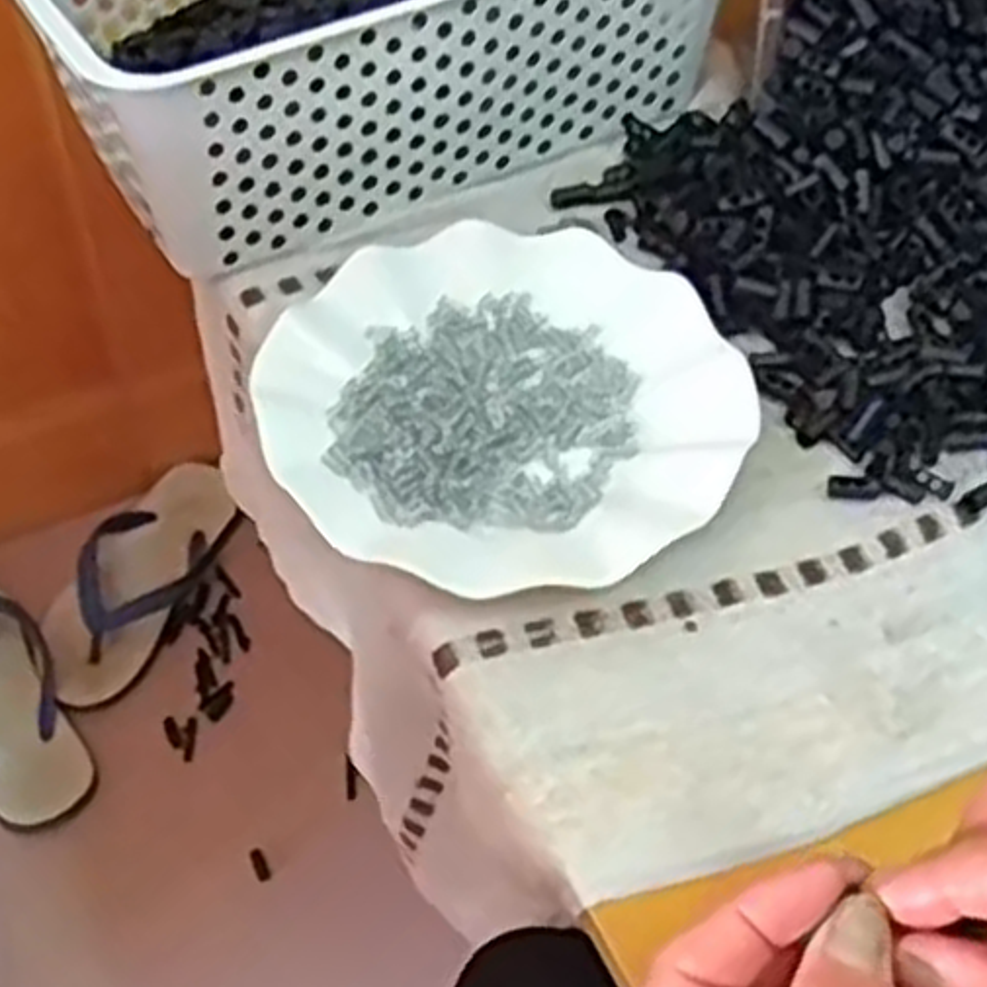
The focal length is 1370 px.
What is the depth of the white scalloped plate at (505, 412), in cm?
53.5
